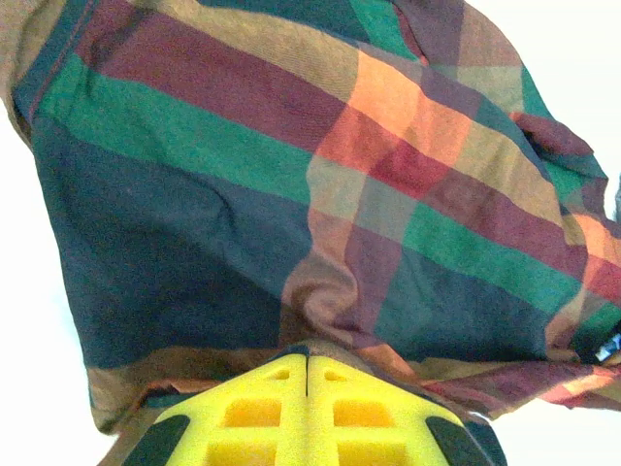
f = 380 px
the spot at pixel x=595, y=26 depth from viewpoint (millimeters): 391
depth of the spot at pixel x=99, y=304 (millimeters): 190
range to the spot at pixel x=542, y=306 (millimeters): 326
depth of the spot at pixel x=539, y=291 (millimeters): 321
